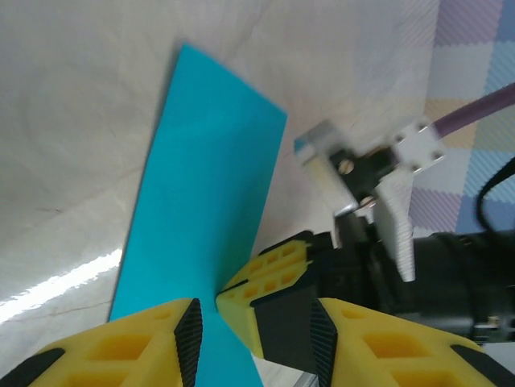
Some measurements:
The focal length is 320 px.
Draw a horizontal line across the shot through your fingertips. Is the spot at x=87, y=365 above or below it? below
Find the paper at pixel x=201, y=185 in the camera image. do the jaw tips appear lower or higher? lower
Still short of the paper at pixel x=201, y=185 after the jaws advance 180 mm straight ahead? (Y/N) N
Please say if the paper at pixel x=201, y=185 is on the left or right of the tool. left
